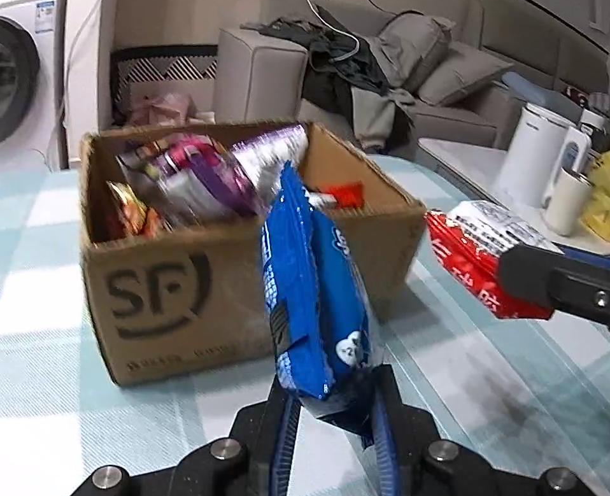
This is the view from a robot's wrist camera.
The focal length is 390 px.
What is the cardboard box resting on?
The cardboard box is on a table covered with a checked cloth.

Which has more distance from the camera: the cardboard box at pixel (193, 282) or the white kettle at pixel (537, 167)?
The white kettle.

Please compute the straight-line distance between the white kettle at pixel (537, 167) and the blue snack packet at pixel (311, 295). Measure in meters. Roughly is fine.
Roughly 1.1 m.

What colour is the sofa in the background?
The sofa is grey.

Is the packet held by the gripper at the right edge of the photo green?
No, the packet held by the gripper at the right is red and white.

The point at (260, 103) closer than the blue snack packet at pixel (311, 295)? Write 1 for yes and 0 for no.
0

